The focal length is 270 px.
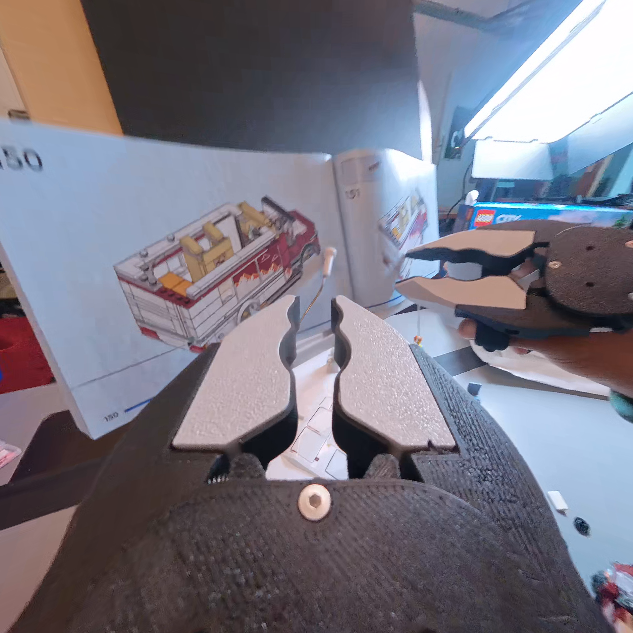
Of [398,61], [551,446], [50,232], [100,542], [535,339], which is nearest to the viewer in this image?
[100,542]

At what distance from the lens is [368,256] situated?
225mm

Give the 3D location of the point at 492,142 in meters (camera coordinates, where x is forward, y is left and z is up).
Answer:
(0.529, -0.344, 0.342)

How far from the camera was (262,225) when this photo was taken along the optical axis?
0.177 m

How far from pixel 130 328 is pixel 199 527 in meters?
0.115

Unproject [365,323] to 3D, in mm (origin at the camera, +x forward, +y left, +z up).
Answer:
(106, -19, -2)

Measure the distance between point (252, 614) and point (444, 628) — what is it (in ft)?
0.087

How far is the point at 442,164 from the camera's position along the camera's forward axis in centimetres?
416.1

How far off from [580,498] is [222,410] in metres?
0.379

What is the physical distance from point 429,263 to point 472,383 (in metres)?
0.206

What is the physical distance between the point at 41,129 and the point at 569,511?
1.492ft

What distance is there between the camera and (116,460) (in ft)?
0.196

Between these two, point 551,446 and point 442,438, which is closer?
point 442,438

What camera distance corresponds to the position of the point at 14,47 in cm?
11.8

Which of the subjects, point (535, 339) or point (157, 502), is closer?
point (157, 502)

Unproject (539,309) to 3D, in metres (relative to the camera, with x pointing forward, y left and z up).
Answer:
(0.175, -0.145, 0.005)

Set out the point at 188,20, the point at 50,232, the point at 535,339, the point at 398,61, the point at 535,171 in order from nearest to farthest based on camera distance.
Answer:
1. the point at 50,232
2. the point at 188,20
3. the point at 535,339
4. the point at 398,61
5. the point at 535,171

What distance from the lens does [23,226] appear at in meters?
0.101

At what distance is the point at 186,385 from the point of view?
0.078 meters

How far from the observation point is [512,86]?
1.368 ft

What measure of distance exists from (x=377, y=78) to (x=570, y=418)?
0.453 metres

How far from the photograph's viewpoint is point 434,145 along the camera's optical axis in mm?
4208
